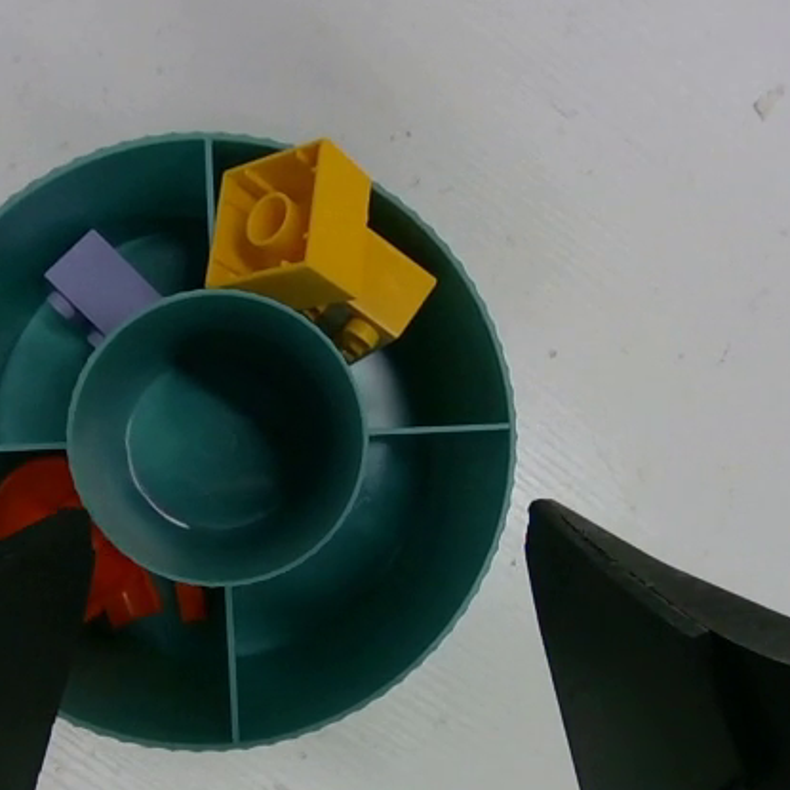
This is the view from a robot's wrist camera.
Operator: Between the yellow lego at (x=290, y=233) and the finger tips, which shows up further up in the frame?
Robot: The yellow lego at (x=290, y=233)
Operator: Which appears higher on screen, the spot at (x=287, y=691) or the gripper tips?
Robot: The gripper tips
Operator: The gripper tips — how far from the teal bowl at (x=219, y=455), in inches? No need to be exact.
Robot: Approximately 4 inches
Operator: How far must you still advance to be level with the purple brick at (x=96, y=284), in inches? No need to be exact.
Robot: Approximately 3 inches
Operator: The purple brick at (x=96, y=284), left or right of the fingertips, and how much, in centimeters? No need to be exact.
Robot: Left 6 centimeters
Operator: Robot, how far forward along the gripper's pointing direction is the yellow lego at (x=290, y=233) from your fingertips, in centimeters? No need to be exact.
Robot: Approximately 6 centimeters
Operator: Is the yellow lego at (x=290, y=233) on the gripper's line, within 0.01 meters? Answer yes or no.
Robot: No
